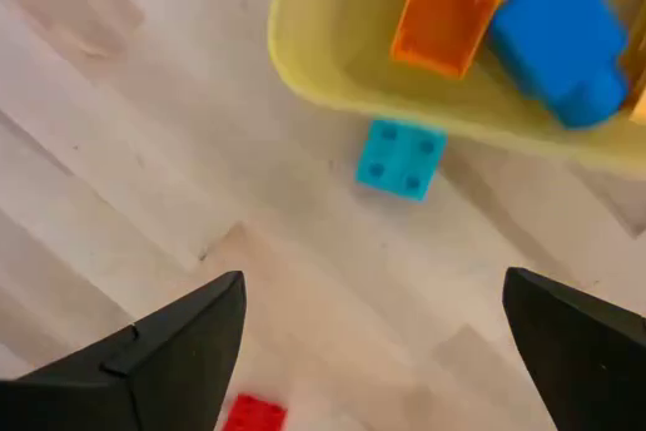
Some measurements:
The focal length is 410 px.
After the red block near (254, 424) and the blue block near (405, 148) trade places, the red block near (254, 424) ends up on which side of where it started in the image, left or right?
right
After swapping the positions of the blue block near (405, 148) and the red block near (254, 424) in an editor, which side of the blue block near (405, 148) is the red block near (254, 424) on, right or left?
right
